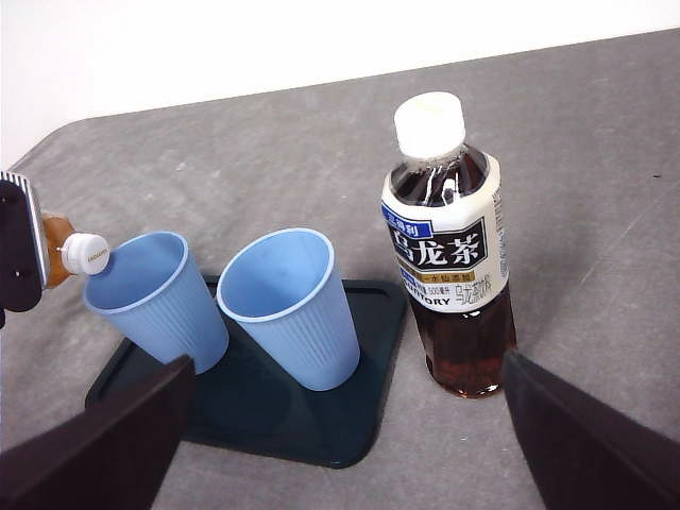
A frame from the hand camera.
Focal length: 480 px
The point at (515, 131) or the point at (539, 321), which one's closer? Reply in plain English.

It's the point at (539, 321).

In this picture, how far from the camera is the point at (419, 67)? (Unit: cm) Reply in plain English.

About 70.6 cm from the camera.

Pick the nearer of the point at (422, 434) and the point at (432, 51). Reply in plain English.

The point at (422, 434), I think.

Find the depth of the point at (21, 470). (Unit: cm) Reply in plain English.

It's about 7.2 cm away.

